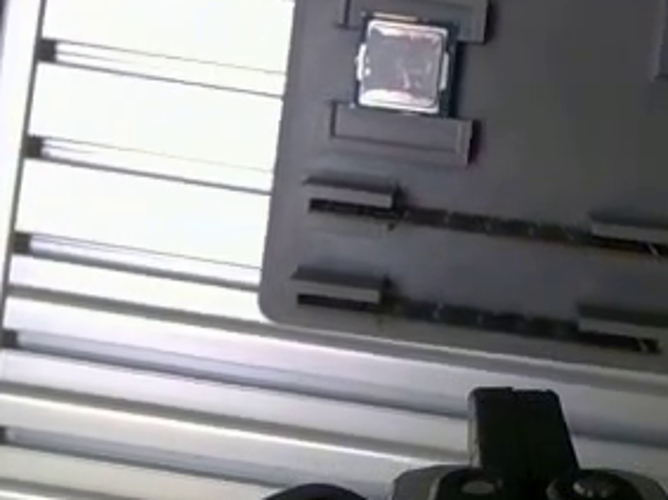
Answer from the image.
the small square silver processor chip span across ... 35 mm
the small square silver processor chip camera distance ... 350 mm
